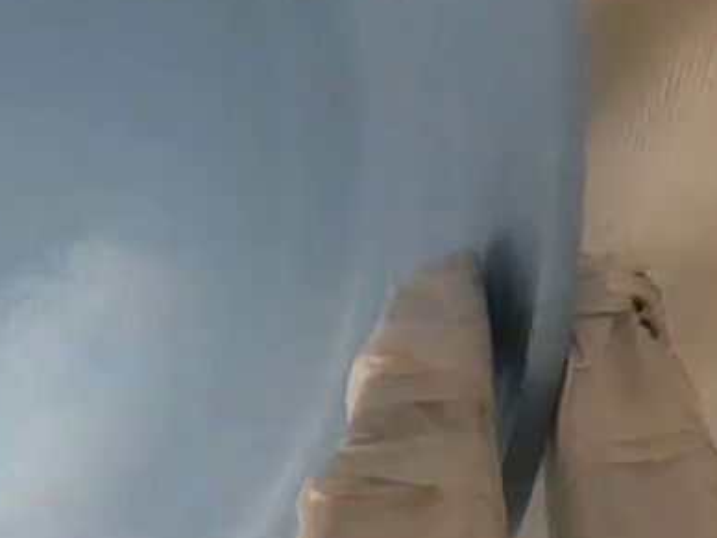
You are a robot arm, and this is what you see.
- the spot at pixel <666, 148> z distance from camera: 14 cm
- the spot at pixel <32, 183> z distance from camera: 17 cm
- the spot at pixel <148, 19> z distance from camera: 16 cm
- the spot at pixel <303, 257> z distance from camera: 15 cm
